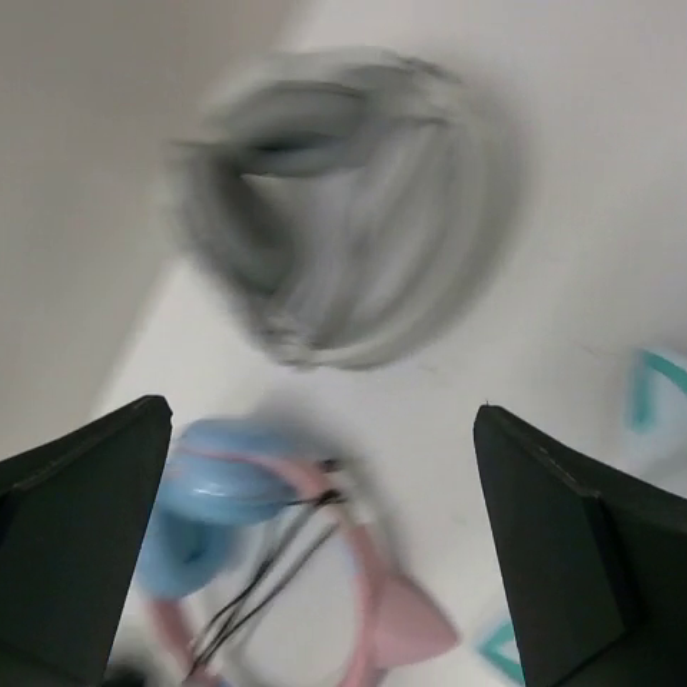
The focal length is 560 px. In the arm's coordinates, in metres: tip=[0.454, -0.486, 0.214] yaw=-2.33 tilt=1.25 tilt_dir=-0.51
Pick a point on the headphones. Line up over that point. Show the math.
Headphones: at (375, 128)
Going straight down, the gripper lands at: (541, 463)
Gap right in the picture ≈ -0.070 m
Gap up in the picture ≈ 0.207 m
Picture right, in the arm's axes = (cos(yaw), sin(yaw)) = (cos(-2.33), sin(-2.33)) = (-0.688, -0.725)
Picture up, in the arm's axes = (-sin(yaw), cos(yaw)) = (0.725, -0.688)
Move = gap right · picture right + gap up · picture up = -0.070 · (-0.688, -0.725) + 0.207 · (0.725, -0.688) = (0.198, -0.092) m
Goal = tip + move = (0.454, -0.486) + (0.198, -0.092) = (0.652, -0.578) m
Distance to move = √(0.198² + (-0.092)²) = 0.218 m
Already lined up (within 0.02 m)? 0.218 ≥ 0.02, so no
